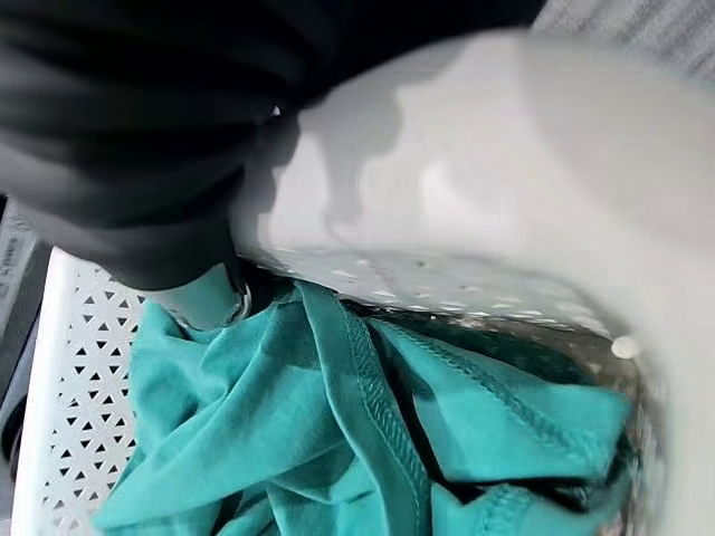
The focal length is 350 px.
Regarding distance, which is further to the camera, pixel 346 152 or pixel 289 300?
pixel 289 300

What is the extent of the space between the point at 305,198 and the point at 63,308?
0.141 meters

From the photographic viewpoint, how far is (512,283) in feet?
0.224

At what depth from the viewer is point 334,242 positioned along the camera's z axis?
2.68 inches

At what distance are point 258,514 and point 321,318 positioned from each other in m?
0.069

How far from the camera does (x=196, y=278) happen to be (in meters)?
0.079

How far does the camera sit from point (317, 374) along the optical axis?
96 mm

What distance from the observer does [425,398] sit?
3.53 inches

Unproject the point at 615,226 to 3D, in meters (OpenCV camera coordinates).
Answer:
(0.039, -0.008, 0.050)

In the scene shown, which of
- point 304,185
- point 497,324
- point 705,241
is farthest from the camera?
point 497,324

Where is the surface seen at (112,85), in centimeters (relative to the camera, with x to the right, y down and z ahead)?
(-3.1, -2.7, 4.7)

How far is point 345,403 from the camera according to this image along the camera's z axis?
8.9 centimetres

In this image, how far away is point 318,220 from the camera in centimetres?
6.7

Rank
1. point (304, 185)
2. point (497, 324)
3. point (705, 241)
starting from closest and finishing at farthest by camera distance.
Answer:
point (705, 241)
point (304, 185)
point (497, 324)

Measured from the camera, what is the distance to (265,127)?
0.223ft

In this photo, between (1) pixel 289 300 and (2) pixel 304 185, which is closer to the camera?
(2) pixel 304 185

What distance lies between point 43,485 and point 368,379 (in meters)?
0.150

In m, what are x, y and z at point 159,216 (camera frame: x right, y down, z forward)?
(-0.032, -0.012, 0.063)

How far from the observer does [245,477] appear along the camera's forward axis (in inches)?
3.72

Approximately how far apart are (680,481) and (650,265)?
0.043m

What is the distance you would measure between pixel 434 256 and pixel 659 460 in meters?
0.061

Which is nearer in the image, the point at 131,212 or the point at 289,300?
the point at 131,212

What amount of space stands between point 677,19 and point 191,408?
18.6 cm
